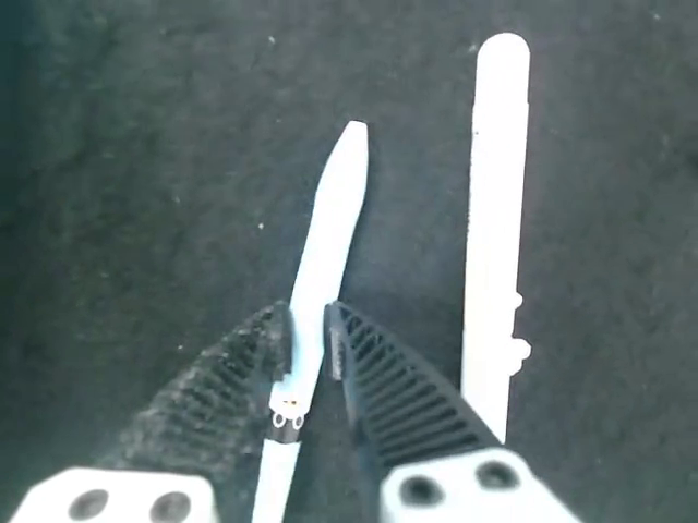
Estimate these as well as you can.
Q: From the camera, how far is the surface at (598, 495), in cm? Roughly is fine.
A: Its depth is about 15 centimeters.
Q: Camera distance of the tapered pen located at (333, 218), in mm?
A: Depth: 124 millimeters.
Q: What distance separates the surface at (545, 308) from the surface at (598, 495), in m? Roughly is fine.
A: Somewhere around 0.06 meters.
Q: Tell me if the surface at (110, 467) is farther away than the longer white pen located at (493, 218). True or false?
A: False.
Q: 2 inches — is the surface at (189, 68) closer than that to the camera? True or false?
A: False.
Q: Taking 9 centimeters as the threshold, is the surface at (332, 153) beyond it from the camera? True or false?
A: True.
